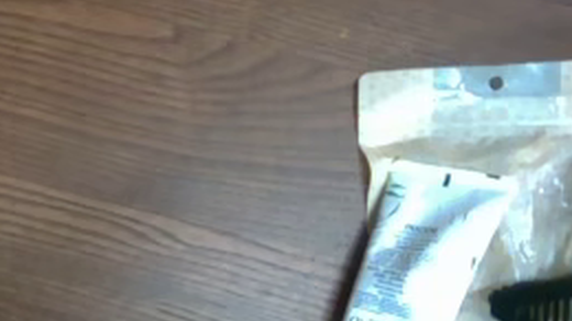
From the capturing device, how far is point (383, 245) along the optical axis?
431 mm

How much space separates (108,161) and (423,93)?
0.205 meters

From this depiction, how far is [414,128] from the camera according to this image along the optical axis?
0.478m

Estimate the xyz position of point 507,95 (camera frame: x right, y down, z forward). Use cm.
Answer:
(13.8, -4.0, 49.3)

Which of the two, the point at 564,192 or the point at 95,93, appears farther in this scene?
the point at 564,192

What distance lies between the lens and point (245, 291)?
43.5cm

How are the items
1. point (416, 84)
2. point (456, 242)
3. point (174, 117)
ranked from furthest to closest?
point (416, 84)
point (174, 117)
point (456, 242)

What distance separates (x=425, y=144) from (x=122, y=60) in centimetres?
20.0

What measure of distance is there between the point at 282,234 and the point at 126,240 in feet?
0.318

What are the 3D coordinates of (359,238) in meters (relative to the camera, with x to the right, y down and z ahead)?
(0.044, 0.049, 0.457)

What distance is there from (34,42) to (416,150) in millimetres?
253

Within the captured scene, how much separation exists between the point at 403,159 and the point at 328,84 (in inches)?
2.64

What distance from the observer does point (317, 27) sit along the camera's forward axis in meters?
0.485

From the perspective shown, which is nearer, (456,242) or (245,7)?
(456,242)

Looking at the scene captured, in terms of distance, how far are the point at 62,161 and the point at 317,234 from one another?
0.542 ft

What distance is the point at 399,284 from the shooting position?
412mm

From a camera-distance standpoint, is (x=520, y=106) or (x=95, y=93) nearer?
(x=95, y=93)

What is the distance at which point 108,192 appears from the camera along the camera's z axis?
43.3 centimetres

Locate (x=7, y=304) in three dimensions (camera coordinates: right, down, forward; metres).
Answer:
(-0.167, 0.086, 0.406)

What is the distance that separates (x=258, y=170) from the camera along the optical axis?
1.493 feet

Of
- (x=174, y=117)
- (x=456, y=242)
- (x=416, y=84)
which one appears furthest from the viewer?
(x=416, y=84)

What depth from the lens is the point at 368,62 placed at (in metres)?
0.486

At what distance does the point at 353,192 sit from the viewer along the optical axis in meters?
0.464
